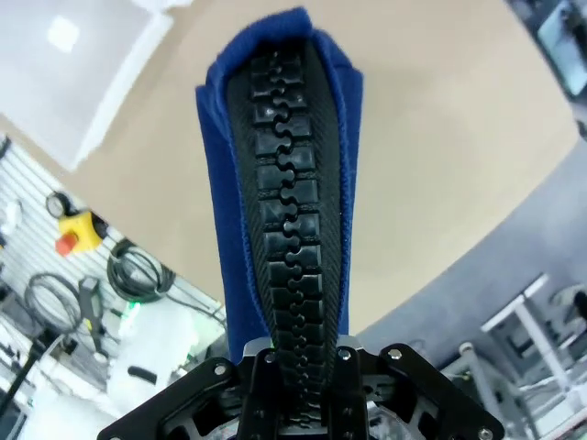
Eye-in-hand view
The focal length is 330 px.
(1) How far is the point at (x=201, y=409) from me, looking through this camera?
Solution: 8.9 centimeters, roughly.
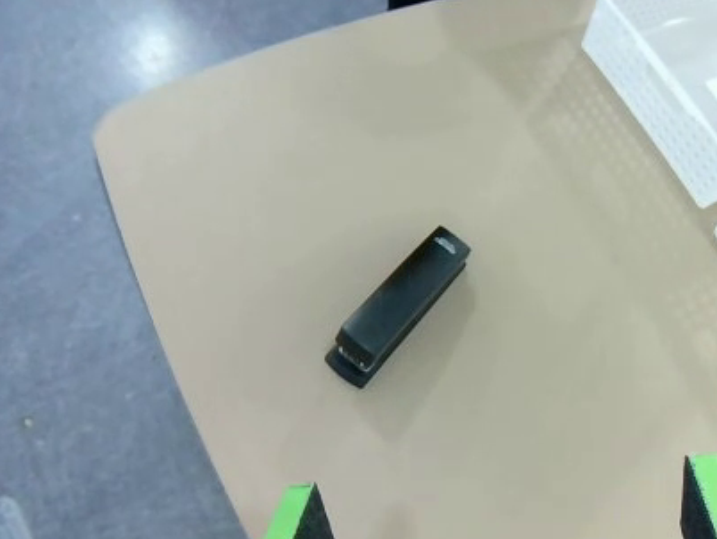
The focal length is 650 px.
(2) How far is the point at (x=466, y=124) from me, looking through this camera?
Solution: 51.6 centimeters, roughly.
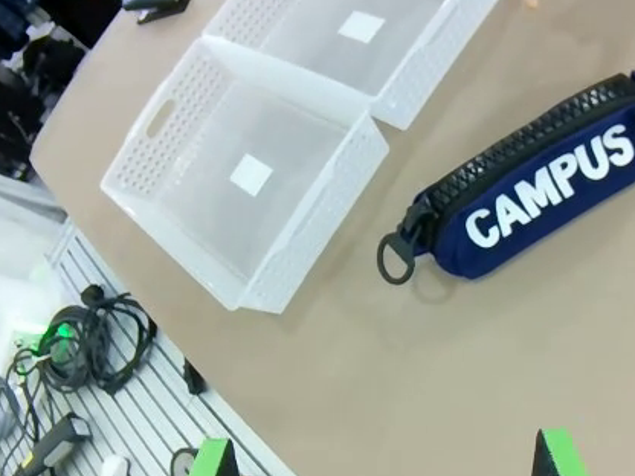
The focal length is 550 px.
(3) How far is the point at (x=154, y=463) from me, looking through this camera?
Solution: 72.8 centimeters, roughly.
